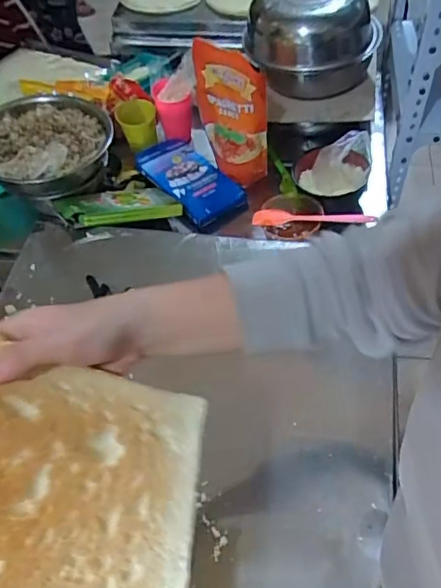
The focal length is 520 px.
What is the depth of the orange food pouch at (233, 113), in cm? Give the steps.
Opposite edges: (229, 49), (245, 188)
Real size ≈ 25.2 cm
Apparent size = √((245 − 229)² + (188 − 49)²) = 140 px
Depth = focal length × real size ÷ apparent size = 520 × 25.2 ÷ 140 = 93.6 cm
